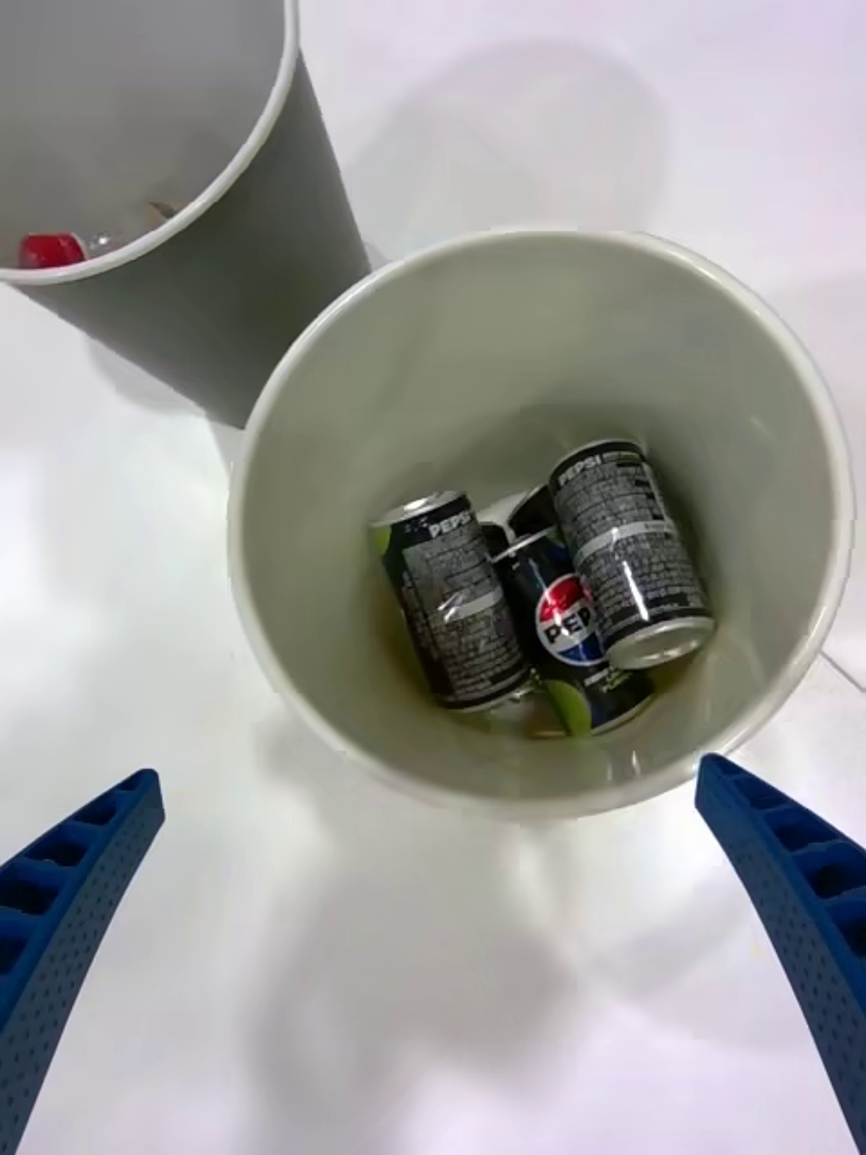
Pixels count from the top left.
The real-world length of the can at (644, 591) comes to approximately 107 millimetres.
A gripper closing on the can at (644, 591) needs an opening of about 49 millimetres.
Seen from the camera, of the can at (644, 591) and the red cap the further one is the red cap.
